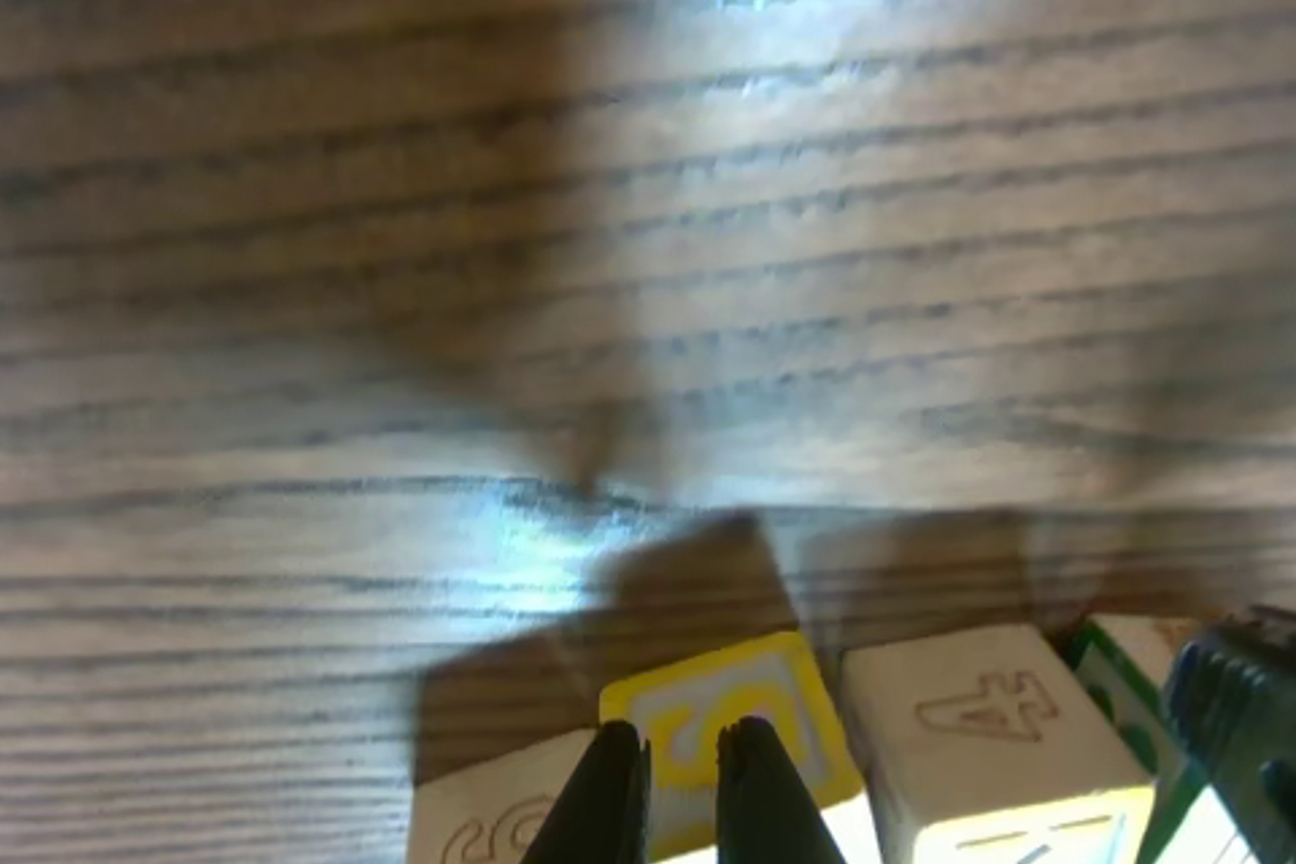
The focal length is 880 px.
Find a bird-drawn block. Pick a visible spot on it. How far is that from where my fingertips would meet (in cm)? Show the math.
Where the fingertips would meet: at (661, 766), depth ≈ 9.5 cm
Bird-drawn block: at (1011, 789), depth ≈ 10.4 cm
Ahead = object depth - fingertip depth = 10.4 - 9.5 = 0.9 cm
Right of the fingertips ≈ 4.2 cm
Down from the fingertips ≈ 0.6 cm
Straight-line distance = √(ahead² + right² + down²) = √(0.9² + 4.2² + 0.6²) = 4.3 cm
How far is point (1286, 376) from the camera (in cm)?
11.4
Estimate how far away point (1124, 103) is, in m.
0.09
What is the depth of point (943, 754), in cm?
10.9
